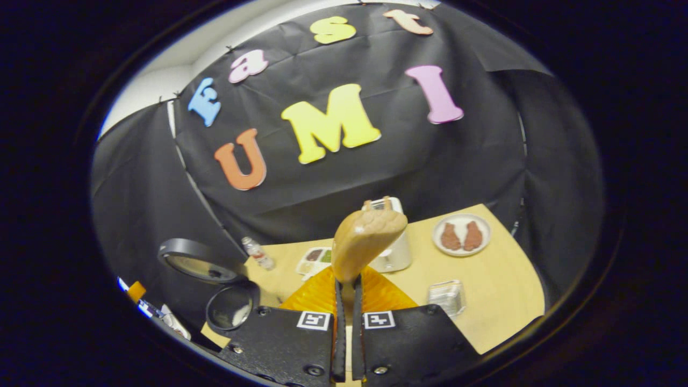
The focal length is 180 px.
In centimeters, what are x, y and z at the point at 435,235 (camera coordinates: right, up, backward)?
(30.5, -14.5, -51.0)

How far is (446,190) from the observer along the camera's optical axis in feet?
2.289

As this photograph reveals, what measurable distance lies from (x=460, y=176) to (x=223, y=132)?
1.184m

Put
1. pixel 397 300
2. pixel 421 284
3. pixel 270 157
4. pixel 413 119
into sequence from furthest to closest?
pixel 270 157 > pixel 413 119 > pixel 421 284 > pixel 397 300

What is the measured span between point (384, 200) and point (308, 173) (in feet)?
1.212

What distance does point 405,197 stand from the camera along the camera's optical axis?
0.740 m

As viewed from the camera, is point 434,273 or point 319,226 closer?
point 434,273

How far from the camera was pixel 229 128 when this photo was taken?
2.190ft

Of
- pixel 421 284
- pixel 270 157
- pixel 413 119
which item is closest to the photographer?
pixel 421 284

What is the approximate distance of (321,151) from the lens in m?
0.713

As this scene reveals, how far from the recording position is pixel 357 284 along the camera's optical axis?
104mm

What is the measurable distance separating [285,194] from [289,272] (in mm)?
413

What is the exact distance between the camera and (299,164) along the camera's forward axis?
744 mm

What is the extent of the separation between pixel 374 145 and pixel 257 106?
599mm

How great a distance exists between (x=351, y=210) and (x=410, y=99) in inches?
24.27

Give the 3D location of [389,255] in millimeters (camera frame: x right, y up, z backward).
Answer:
(120, -175, -424)

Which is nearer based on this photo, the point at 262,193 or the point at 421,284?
the point at 421,284

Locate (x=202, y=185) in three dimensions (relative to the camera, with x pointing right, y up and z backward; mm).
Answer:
(-809, 76, -740)

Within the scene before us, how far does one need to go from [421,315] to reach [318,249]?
66.8cm

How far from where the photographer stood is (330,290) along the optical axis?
0.320 ft

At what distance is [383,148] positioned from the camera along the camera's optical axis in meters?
0.670

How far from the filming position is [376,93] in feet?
1.915

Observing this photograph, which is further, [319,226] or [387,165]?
[319,226]
